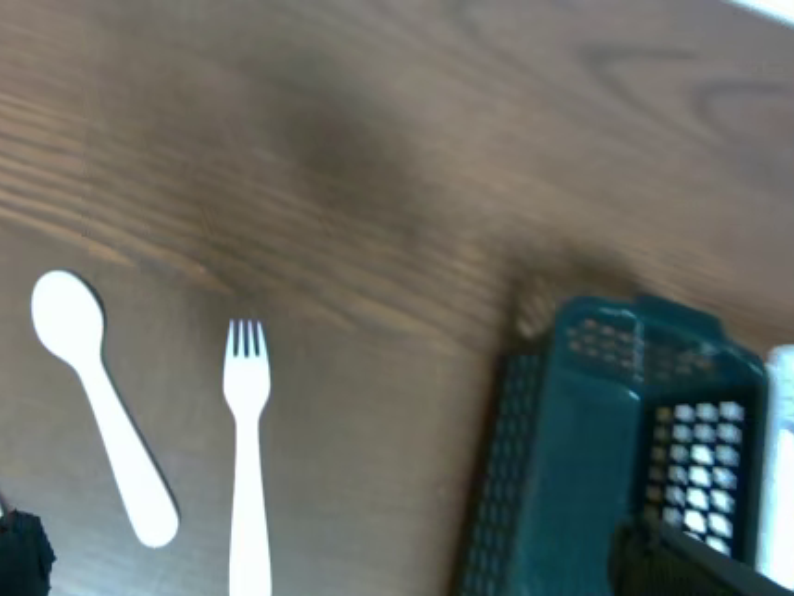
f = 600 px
> Where should a robot be, left or right of the green basket seen at column 628, row 432, to push it away from the side edge of the picture it's nearest?
right
> To tap the spoon seen at column 65, row 306 on the edge nearest to the gripper, which edge should the gripper aim for, right or left as seen by the camera?
right
